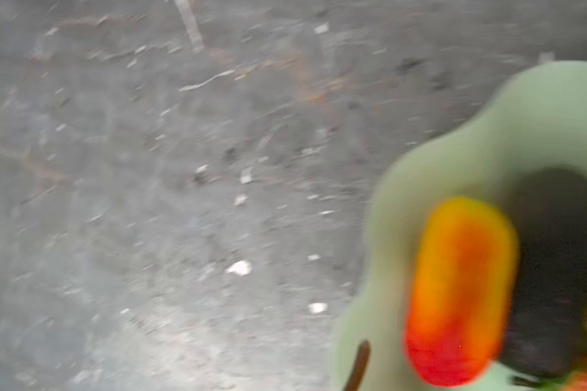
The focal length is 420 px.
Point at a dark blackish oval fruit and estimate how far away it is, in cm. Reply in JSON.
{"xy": [552, 208], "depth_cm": 19.3}
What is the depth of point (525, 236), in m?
0.192
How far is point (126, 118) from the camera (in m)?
0.265
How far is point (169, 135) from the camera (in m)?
0.261
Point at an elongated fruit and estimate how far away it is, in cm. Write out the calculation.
Location: (465, 271)
Endpoints: (444, 386), (478, 201)
Apparent size = sqrt((478 - 444)^2 + (386 - 201)^2) = 188 px
Physical size: about 7.7 cm
Depth = focal length * physical size / apparent size = 420 * 7.7 / 188 = 17.2 cm
